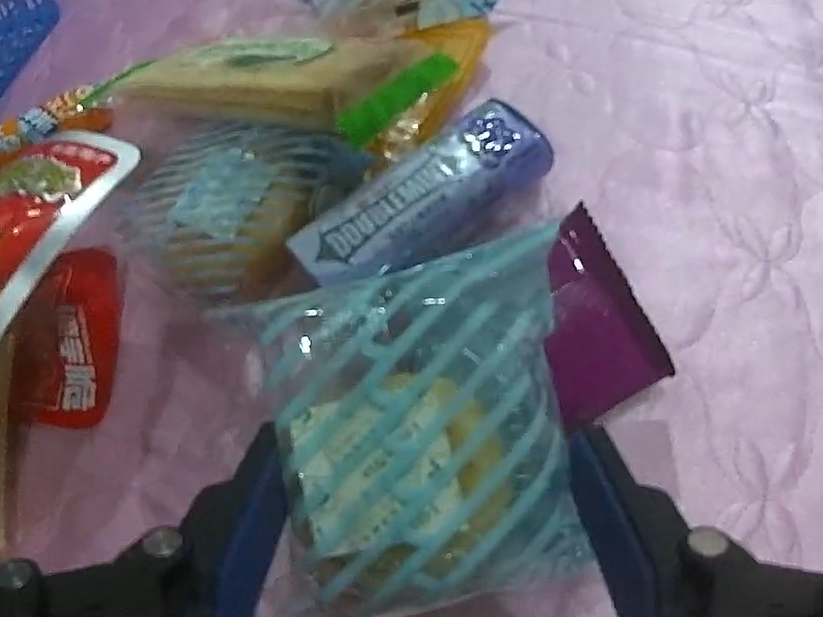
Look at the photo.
The striped bag has a width of 5.5 centimeters.
From where the picture was taken, the red packet is about 14.9 centimeters away.
In terms of distance to the camera, between the purple wrapper and the striped bag the larger belongs to the purple wrapper.
The camera sees the gum pack at a depth of 14.2 centimeters.
